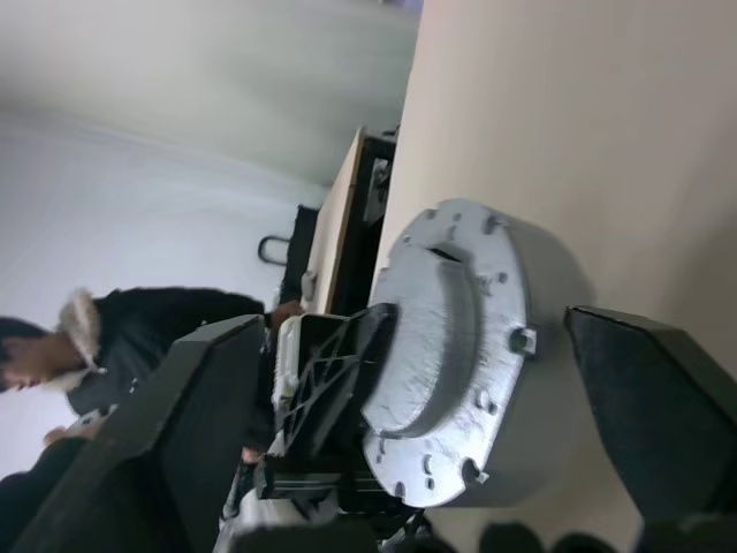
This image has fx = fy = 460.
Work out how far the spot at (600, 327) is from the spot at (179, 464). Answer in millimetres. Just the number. 79
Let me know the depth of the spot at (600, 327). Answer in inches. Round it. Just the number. 4
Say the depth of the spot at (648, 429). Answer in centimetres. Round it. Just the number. 8
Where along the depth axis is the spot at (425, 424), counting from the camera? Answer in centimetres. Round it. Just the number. 12
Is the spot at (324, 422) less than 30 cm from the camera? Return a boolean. true
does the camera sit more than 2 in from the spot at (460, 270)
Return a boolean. true
